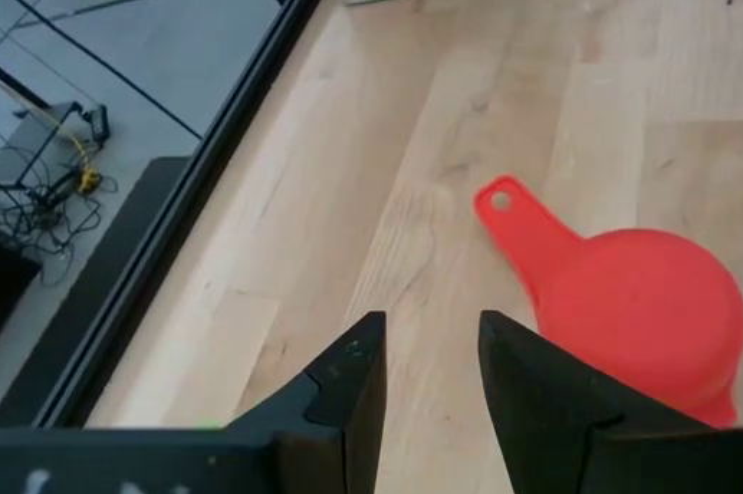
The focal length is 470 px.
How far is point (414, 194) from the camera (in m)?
0.29
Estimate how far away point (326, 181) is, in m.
0.32
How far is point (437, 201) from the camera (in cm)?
27.7
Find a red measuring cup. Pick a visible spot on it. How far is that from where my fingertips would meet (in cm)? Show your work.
Where the fingertips would meet: at (434, 339), depth ~ 11.0 cm
Red measuring cup: at (635, 295), depth ~ 16.5 cm
Ahead = object depth - fingertip depth = 16.5 - 11.0 = 5.5 cm
Right of the fingertips ~ 7.7 cm
Down from the fingertips ~ -0.6 cm
Distance = sqrt(ahead**2 + right**2 + down**2) = sqrt(5.5**2 + 7.7**2 + (-0.6)**2) = 9.5 cm
